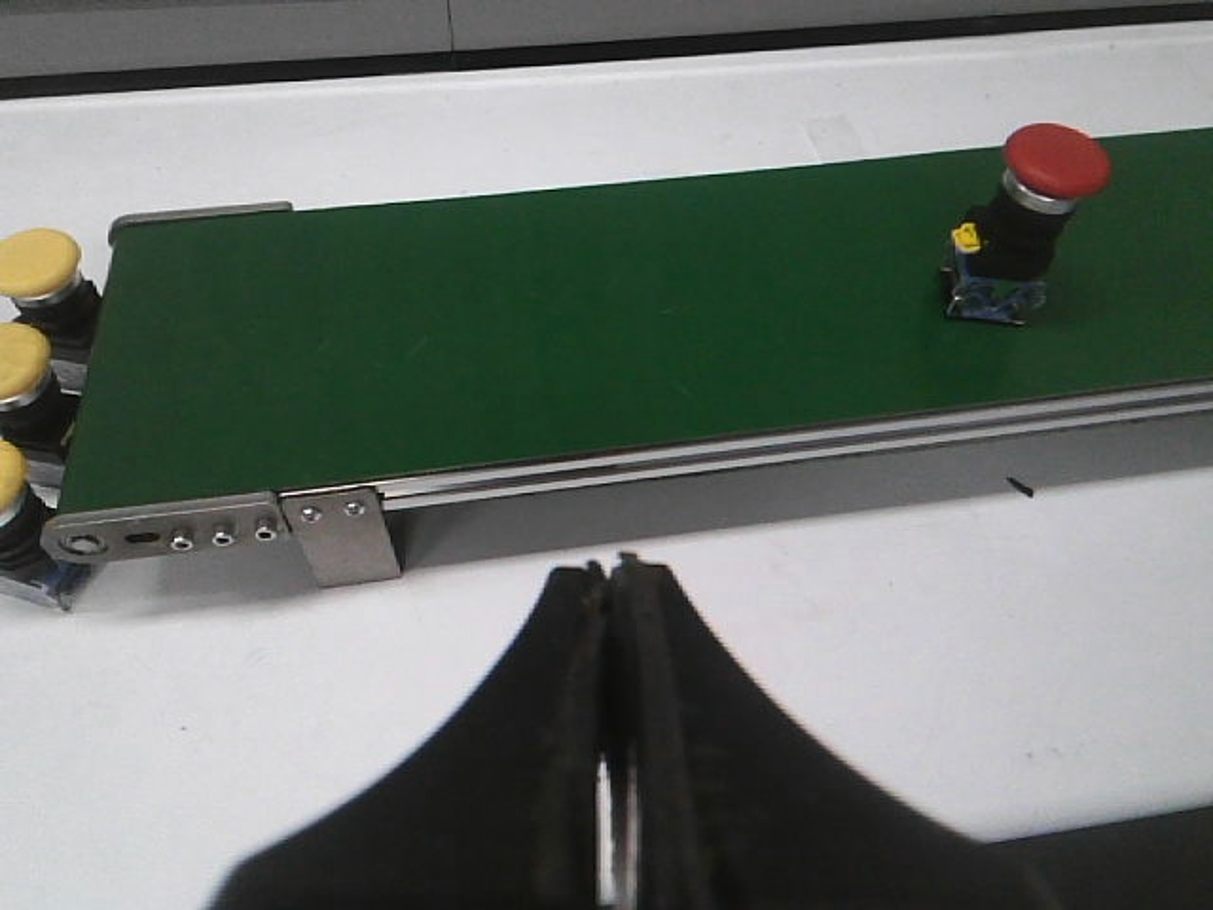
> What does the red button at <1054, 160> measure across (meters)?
0.037 m
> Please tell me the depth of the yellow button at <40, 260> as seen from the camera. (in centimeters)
39.4 cm
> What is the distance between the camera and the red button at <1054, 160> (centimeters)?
35.0 cm
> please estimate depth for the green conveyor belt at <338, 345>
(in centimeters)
37.7 cm
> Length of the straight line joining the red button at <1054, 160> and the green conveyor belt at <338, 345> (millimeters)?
284 mm
